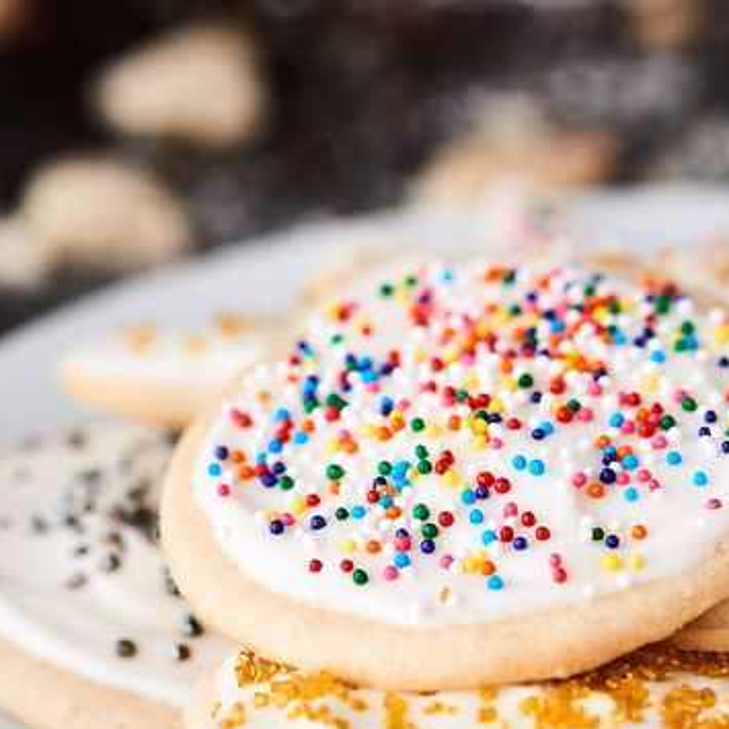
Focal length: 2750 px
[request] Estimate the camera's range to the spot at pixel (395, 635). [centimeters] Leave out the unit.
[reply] 27.6
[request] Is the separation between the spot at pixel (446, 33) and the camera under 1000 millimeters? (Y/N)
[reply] Y
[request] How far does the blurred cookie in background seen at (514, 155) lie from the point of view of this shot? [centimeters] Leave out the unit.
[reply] 51.1
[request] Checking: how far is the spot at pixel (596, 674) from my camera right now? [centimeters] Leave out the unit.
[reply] 28.2
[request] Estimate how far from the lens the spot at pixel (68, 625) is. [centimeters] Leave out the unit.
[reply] 30.9
